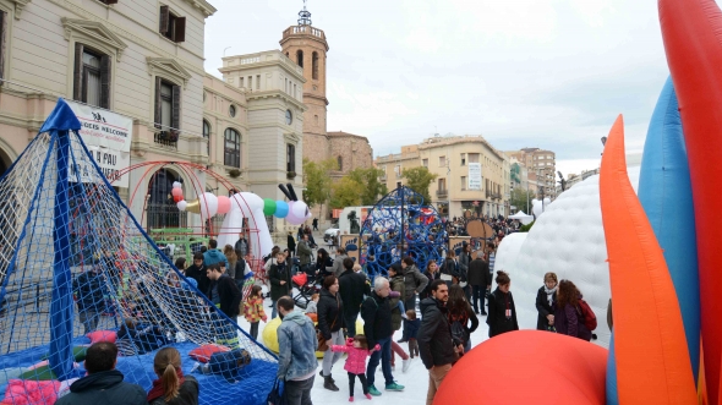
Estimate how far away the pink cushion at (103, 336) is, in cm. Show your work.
Endpoints: (86, 336), (116, 335)
Real span ≈ 37.3 cm
Span in the image = √((116 − 86)² + (336 − 335)²) = 30 px
Focal length ≈ 440 px
Distance = focal length × real span / span in the image = 440 × 37.3 / 30 = 547.1 cm
